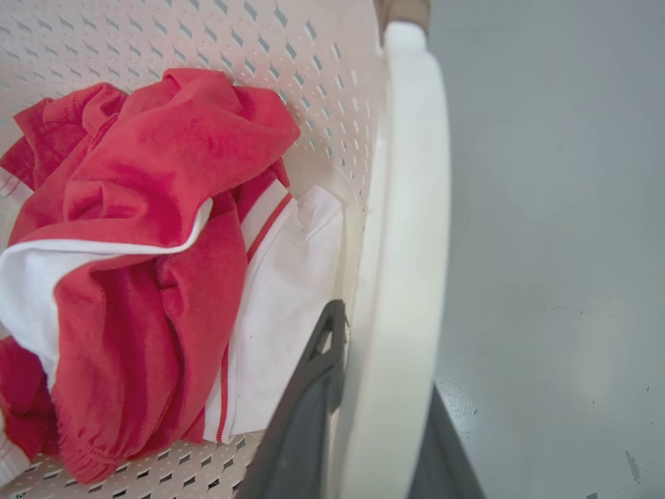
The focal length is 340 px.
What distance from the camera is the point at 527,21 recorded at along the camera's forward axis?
0.370 meters

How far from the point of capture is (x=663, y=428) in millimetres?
291

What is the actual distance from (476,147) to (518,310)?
0.183 meters

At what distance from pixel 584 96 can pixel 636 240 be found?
16.7 centimetres

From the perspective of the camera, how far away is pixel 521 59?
0.369 m

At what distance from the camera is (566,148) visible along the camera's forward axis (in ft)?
1.164

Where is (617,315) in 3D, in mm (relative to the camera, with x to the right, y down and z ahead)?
(289, 67, 323)

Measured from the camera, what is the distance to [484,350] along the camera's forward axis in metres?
0.315

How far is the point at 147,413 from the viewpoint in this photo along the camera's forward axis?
0.140 metres

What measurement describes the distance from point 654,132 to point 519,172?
151 millimetres

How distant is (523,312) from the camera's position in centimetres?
32.8

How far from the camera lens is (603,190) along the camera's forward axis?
1.128 ft

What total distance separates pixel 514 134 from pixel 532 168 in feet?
0.142

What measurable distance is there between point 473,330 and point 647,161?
10.53 inches

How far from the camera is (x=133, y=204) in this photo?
130 millimetres

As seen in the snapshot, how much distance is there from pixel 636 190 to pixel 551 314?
0.166m

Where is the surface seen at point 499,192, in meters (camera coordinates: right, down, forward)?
(0.185, -0.063, 0.365)

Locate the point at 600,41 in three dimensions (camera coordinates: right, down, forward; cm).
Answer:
(30.2, -23.5, 35.4)
